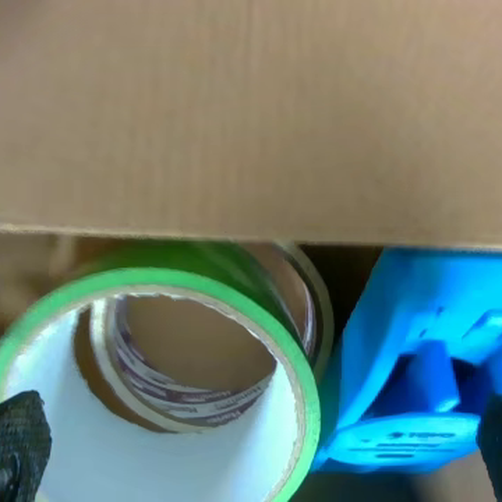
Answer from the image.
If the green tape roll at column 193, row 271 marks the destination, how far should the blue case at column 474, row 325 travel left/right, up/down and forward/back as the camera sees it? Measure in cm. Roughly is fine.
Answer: 7 left / 1 up / 0 back
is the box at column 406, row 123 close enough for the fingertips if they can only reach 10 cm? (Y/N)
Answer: Y
